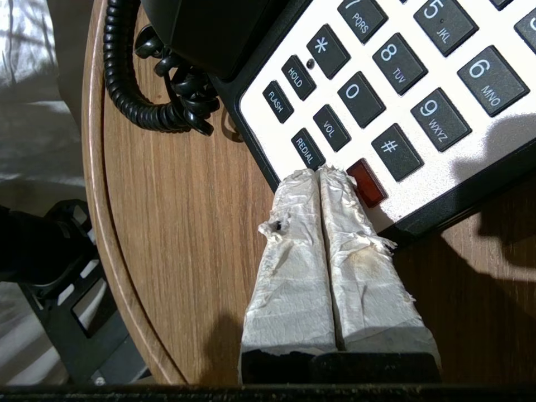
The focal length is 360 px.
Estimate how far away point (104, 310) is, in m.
0.468
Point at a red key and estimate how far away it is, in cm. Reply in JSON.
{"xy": [367, 182], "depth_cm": 11.4}
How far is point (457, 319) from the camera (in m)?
0.139
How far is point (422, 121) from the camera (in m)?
0.100
